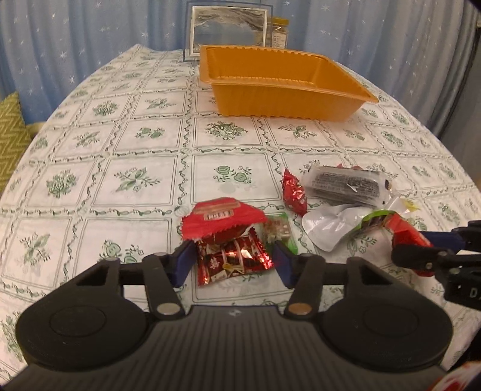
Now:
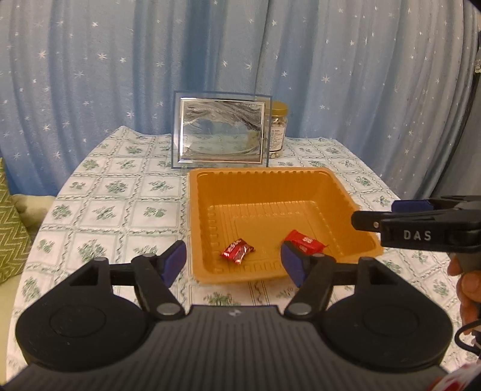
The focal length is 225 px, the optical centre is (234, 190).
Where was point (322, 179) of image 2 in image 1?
[319, 63]
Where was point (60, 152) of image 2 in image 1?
[74, 76]
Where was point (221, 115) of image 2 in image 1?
[228, 18]
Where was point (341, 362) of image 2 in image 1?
on the gripper
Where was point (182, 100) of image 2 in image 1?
[193, 7]
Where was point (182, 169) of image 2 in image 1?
[192, 63]
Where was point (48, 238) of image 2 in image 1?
[64, 111]
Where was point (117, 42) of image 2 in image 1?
out of view
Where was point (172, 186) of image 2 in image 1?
[183, 70]
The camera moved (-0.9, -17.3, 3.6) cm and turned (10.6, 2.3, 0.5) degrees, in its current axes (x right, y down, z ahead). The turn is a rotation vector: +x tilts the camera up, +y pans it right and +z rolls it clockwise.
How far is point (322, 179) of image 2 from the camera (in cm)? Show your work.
In image 1: (319, 63)
Lens distortion: too large to triangulate
Estimated depth: about 41.8 cm
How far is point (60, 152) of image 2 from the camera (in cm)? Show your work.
In image 1: (74, 76)
Lens distortion: too large to triangulate
Estimated depth: about 63.5 cm
